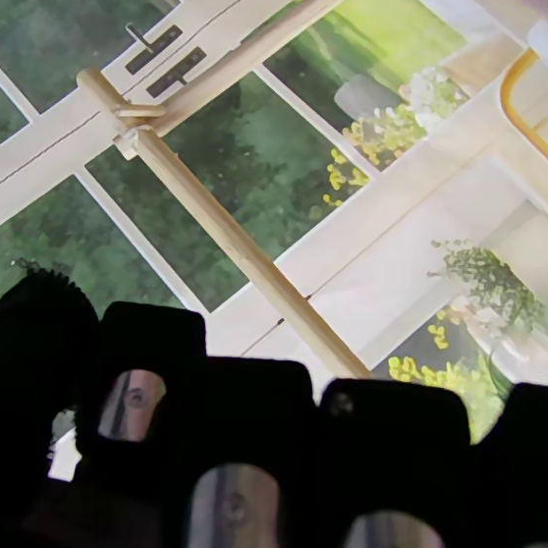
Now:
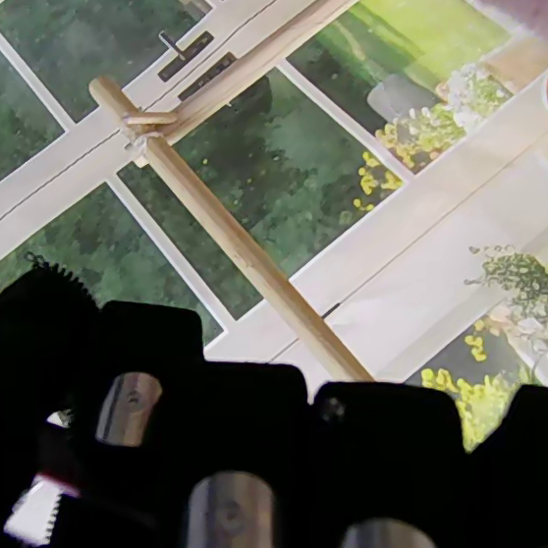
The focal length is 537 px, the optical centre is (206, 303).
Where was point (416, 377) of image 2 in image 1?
[384, 365]
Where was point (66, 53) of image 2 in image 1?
[28, 42]
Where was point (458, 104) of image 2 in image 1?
[419, 105]
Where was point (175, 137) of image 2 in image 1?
[163, 131]
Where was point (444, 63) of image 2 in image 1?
[406, 65]
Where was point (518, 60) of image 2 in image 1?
[473, 65]
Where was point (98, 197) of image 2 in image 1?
[66, 190]
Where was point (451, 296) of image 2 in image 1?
[415, 287]
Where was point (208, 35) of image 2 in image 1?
[176, 29]
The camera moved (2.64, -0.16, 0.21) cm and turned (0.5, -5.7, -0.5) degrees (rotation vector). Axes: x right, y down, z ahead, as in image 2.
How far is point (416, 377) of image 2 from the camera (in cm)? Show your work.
Match in image 1: (384, 365)
Lens distortion: small
Without the rotation = (384, 365) rotated by (-0.5, 5.7, 0.5) degrees = (445, 374)
Disparity in x = 445 - 416 = 29 px
Pixels from centre = 445 - 206 = 239 px
Depth = (focal length × move right - pixels from centre × move ahead) / disparity = (537 × 2.64 - 239 × 0.21) / 29 = (1417.68 - 50.19) / 29 = 1367.49 / 29 = 47.2 cm
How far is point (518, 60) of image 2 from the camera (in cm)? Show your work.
Match in image 1: (473, 65)
Lens distortion: small
Without the rotation = (473, 65) rotated by (-0.5, 5.7, 0.5) degrees = (544, 60)
Disparity in x = 544 - 518 = 26 px
Pixels from centre = 544 - 206 = 338 px
Depth = (focal length × move right - pixels from centre × move ahead) / disparity = (537 × 2.64 - 338 × 0.21) / 26 = (1417.68 - 70.98) / 26 = 1346.7 / 26 = 51.8 cm
